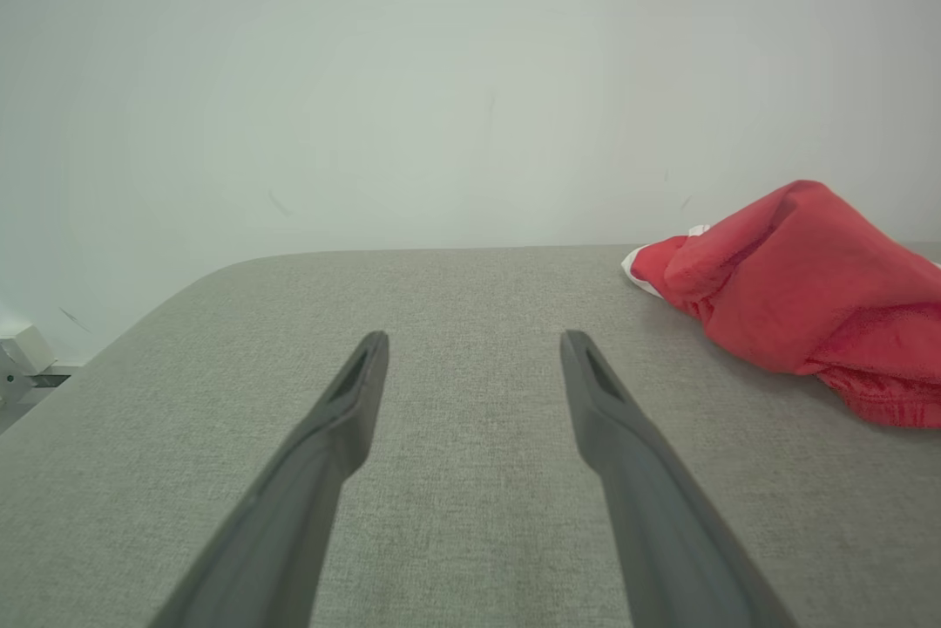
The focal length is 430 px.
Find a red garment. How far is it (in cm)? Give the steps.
Pixel: (822, 303)
Edge pixels: (814, 374), (883, 234)
Apparent span = sqrt((883 - 814)^2 + (374 - 234)^2) = 156 px
Actual span ≈ 7.4 cm
Depth = focal length * actual span / apparent span = 430 * 7.4 / 156 = 20.4 cm
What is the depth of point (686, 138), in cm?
53.2
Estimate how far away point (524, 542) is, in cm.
18.0
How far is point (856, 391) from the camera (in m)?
0.209
